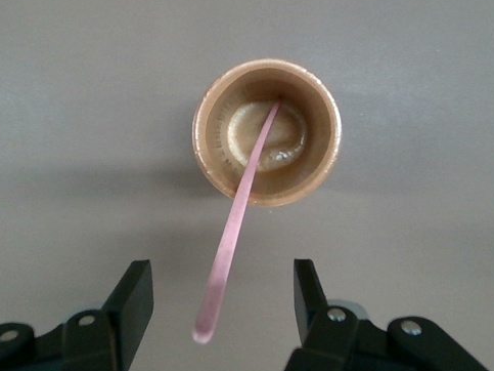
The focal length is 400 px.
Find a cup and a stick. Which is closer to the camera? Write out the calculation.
Cup: pixel (322, 106), depth ~ 23.0 cm
Stick: pixel (234, 231), depth ~ 18.5 cm
Compare the depths: 18.5 < 23.0
Answer: stick
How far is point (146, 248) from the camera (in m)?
0.346
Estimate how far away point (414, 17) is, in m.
0.333
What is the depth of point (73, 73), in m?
0.349
